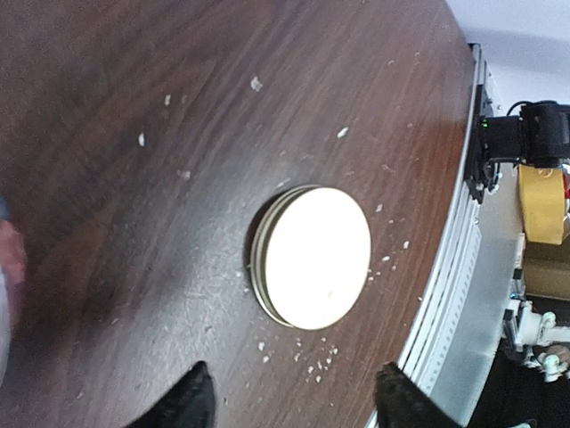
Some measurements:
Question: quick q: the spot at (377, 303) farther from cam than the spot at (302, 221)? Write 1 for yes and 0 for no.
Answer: 1

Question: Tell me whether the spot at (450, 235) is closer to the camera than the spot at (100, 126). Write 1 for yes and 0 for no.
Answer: 0

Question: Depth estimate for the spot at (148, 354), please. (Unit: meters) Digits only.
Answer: 0.118

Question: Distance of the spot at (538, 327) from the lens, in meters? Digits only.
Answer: 0.703

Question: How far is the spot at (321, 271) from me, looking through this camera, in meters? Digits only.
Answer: 0.167

